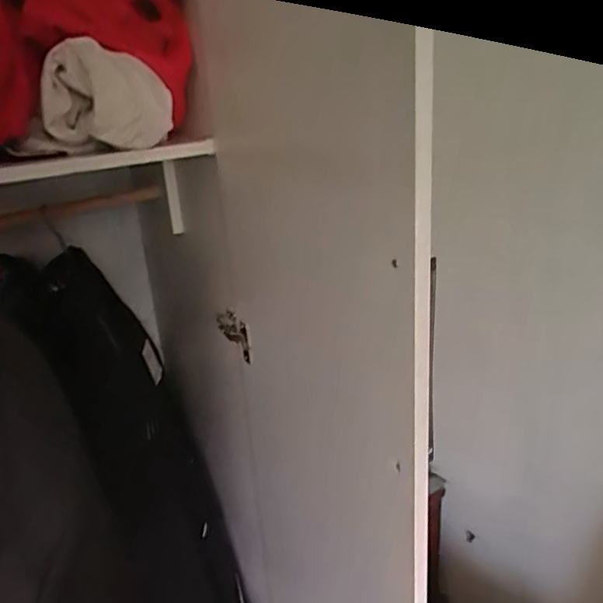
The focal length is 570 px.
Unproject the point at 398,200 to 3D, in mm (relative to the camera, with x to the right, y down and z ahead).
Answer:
(90, -93, 527)

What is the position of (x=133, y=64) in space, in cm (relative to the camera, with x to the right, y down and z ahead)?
(-18.1, -25.5, 61.1)

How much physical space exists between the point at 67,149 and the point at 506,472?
1.002 m

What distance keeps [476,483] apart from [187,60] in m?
0.986

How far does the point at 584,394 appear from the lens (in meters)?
1.000

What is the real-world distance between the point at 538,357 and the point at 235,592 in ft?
2.112

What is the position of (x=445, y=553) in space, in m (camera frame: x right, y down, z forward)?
(0.337, 0.589, 1.326)

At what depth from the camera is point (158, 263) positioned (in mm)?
1075

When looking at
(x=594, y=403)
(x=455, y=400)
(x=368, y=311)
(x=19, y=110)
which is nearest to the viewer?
(x=19, y=110)

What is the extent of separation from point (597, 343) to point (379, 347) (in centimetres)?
35.2

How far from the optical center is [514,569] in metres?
1.237

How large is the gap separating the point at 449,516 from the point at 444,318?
1.769 ft

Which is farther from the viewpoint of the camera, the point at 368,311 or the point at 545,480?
the point at 545,480

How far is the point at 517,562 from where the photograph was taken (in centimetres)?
122.2

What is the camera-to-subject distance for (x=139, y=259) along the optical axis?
45.12 inches

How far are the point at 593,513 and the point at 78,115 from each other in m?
1.145

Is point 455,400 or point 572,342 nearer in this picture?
point 572,342

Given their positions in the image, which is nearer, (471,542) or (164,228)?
(164,228)

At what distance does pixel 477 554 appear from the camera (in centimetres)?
127.1

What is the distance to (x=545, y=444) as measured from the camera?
1.100 metres

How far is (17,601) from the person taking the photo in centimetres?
18.2

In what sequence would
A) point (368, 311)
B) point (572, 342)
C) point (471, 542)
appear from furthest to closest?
point (471, 542) > point (572, 342) > point (368, 311)

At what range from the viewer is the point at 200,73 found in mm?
703
